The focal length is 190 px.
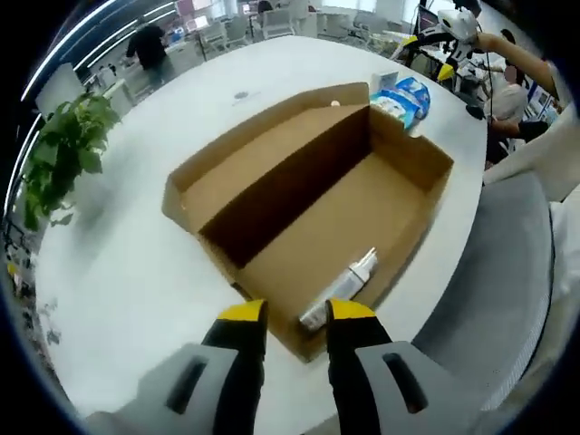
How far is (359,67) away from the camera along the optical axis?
49.7 centimetres

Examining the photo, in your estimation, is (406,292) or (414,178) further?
(414,178)

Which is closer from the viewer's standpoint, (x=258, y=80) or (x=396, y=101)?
(x=396, y=101)

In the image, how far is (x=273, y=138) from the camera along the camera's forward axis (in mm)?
283

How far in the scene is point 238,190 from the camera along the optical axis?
7.23 inches

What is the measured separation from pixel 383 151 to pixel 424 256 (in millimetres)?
180

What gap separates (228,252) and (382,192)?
234 mm

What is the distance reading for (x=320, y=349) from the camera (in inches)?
4.86

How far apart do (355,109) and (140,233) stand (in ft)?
1.365

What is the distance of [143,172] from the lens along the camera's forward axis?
0.329 m

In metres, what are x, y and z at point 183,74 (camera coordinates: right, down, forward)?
(-0.544, -0.678, 0.609)

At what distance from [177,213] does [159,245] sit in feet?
0.465

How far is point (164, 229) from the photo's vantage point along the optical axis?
0.870ft

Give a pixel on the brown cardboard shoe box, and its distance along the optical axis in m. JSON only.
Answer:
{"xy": [362, 208], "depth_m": 0.262}

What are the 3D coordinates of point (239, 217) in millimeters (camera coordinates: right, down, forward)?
(-61, 1, 198)

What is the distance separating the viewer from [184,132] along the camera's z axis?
1.224ft

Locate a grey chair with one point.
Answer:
(507, 272)

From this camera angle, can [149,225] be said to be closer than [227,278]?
No

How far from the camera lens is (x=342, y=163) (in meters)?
0.285

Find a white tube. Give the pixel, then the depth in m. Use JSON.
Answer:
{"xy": [349, 285], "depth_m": 0.192}
